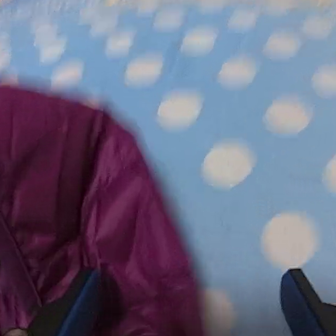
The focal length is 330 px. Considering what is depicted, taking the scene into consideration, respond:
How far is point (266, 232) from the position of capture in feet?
0.506

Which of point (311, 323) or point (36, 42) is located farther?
point (36, 42)

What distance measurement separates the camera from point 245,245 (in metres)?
0.152

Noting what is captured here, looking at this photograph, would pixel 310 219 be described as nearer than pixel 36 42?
Yes

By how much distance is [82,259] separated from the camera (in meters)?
0.149

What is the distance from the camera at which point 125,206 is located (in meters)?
0.155

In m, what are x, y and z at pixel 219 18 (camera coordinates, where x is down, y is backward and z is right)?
(-0.156, -0.309, 0.050)

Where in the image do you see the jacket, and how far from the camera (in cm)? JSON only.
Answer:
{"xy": [70, 210], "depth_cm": 15.2}

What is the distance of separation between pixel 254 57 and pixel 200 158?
11.7 cm

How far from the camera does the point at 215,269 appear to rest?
14.7 cm

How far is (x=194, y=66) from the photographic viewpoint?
25.4cm

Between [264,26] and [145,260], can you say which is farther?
[264,26]

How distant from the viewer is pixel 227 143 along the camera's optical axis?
0.196 metres

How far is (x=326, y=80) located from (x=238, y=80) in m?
0.070

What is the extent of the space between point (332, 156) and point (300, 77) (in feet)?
0.264

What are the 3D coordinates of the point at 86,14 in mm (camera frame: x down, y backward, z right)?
(-192, -368, -103)

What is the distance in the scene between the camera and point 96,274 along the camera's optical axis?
0.362 feet

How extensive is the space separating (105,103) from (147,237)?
0.415ft
